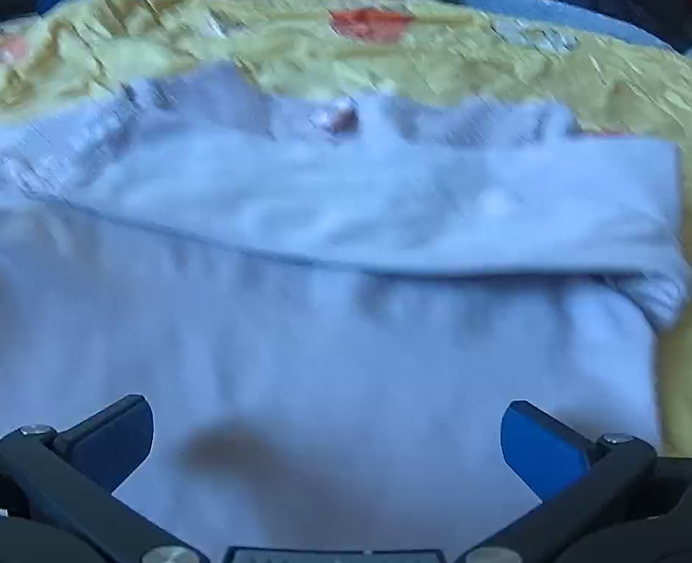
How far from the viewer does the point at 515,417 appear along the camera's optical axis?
0.12 m

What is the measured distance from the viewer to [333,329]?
19.5cm

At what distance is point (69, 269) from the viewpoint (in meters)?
0.21

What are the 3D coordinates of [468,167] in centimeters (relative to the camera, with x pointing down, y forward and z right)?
(-5.9, 27.5, 6.3)

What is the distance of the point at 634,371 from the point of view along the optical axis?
0.566ft

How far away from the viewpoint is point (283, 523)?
0.14 m

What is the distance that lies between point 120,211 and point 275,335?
0.11 metres

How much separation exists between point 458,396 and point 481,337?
0.03 metres

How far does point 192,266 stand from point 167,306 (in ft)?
0.08

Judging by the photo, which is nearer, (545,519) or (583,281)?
(545,519)

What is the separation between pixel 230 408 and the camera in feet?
0.56

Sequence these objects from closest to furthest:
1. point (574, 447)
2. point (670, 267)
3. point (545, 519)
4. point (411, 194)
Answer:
point (545, 519), point (574, 447), point (670, 267), point (411, 194)

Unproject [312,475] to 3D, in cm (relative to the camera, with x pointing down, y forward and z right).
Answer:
(5.6, 15.3, -0.9)

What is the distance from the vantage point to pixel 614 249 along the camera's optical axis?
0.20 metres

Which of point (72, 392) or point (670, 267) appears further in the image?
point (670, 267)

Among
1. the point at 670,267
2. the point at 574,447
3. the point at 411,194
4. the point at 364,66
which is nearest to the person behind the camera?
the point at 574,447

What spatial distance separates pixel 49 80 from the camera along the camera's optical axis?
0.41 meters

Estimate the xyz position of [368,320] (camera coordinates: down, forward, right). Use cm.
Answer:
(1.4, 19.9, 0.8)

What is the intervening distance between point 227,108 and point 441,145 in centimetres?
13.5

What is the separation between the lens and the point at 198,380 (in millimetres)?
177

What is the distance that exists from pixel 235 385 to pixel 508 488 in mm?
92

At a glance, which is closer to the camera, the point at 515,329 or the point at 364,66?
the point at 515,329

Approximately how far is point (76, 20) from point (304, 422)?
537 mm
